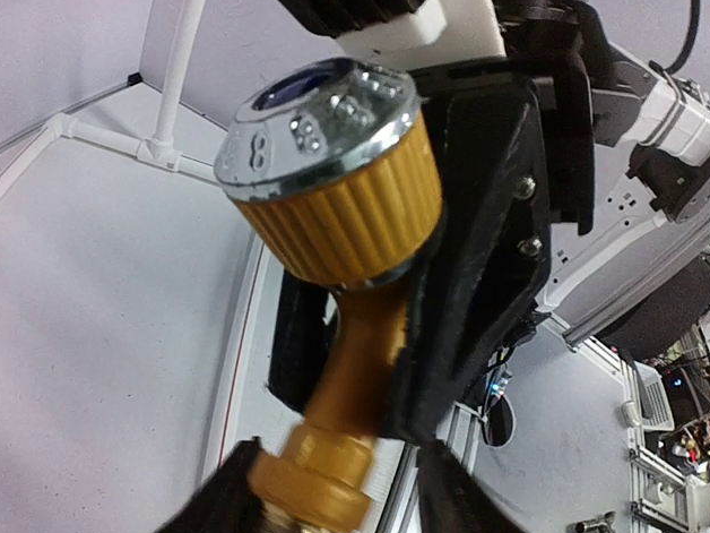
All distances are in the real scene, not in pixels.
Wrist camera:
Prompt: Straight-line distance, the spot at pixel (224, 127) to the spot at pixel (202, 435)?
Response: 55.3 centimeters.

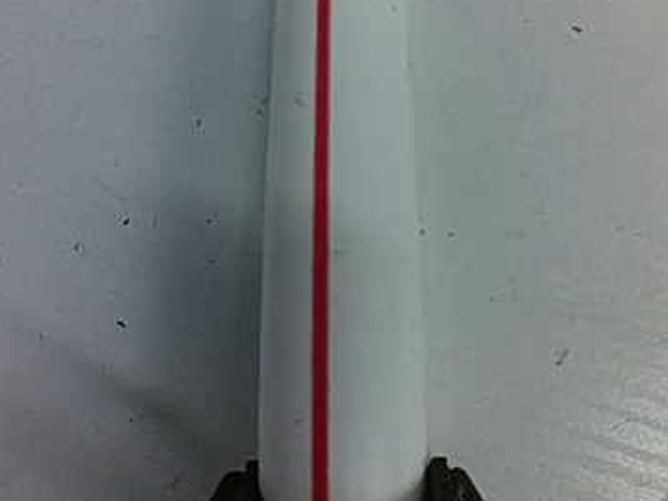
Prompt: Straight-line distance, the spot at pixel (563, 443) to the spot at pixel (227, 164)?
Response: 8.2 centimeters.

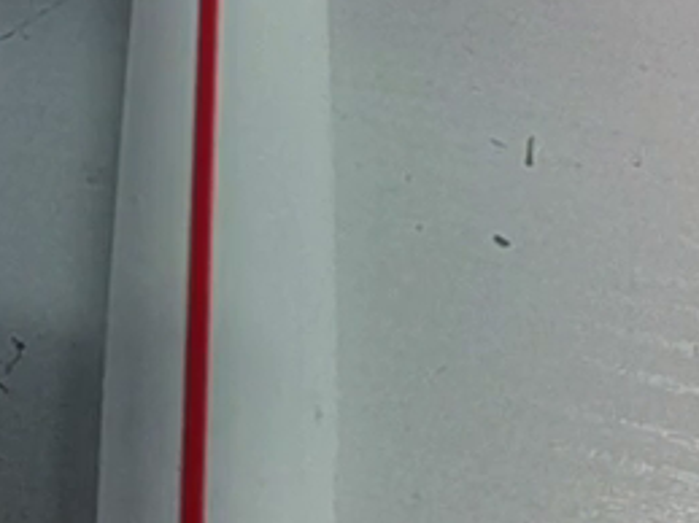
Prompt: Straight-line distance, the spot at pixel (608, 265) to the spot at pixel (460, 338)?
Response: 2.1 centimeters.

